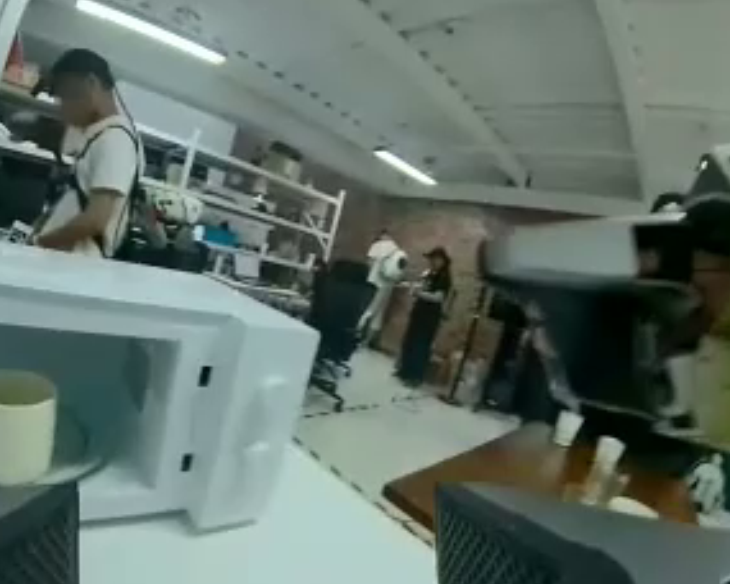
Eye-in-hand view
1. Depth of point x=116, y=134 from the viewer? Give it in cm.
Roughly 105.2 cm.
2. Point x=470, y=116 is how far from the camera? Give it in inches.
Roughly 148.8 in.
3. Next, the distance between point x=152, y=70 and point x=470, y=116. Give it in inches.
Roughly 123.3 in.
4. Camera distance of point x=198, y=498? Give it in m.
Roughly 0.351 m.
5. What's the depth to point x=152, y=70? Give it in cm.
Roughly 299.4 cm.
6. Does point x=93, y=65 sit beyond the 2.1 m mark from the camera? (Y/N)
N.
